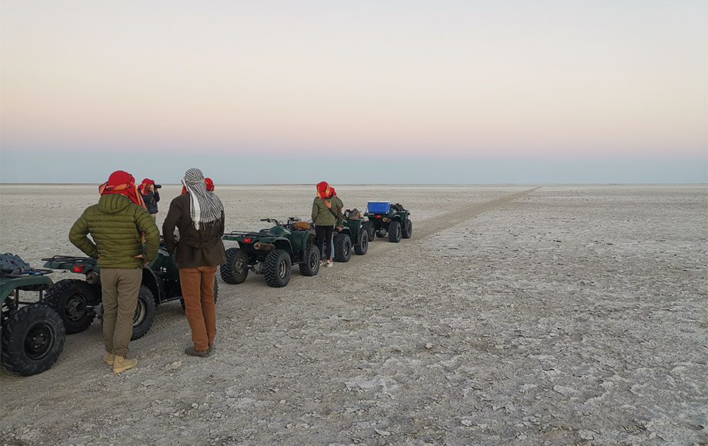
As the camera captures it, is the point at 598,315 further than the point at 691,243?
No

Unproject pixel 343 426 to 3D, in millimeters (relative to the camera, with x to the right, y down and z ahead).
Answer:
(-78, 1522, 3746)

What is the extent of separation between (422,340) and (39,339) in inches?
150

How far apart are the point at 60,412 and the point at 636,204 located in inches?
1492

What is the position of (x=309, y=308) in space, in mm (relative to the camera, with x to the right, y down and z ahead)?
(-620, 1203, 7023)

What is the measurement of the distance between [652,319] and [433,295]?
2.93m

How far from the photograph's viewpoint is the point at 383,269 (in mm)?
10172

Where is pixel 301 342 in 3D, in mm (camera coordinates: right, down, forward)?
(-588, 1335, 5590)

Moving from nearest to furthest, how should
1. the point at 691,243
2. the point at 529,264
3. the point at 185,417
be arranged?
the point at 185,417 < the point at 529,264 < the point at 691,243

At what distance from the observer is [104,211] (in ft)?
14.9

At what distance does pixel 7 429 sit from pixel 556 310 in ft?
20.6

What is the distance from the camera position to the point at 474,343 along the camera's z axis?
5.56 metres

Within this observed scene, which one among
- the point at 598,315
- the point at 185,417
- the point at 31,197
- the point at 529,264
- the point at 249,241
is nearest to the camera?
the point at 185,417

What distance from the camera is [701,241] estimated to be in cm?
1402

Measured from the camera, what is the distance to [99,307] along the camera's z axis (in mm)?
6773

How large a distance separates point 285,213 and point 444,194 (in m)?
35.9

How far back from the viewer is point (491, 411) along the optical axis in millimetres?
3967

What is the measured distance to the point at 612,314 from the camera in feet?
22.0

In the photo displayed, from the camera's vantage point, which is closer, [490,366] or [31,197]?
[490,366]

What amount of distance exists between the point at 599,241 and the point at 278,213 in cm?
1787

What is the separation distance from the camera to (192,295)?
501 centimetres

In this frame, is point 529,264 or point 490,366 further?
point 529,264

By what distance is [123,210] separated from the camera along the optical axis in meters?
4.59
